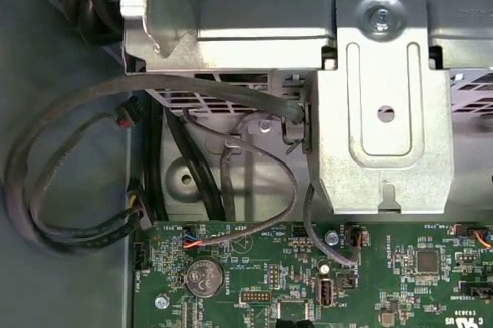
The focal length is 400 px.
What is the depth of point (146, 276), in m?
0.22
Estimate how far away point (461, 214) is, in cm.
23.2
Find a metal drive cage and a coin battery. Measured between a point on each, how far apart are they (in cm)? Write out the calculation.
Metal drive cage: pixel (377, 103), depth ≈ 14.3 cm
Coin battery: pixel (202, 276), depth ≈ 21.4 cm
Gap in the image plane ≈ 11.1 cm
Depth gap = 21.4 - 14.3 = 7.1 cm
Distance = √(gap in the image plane² + depth gap²) = √(11.1² + 7.1²) = 13.2 cm
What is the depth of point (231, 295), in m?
0.22
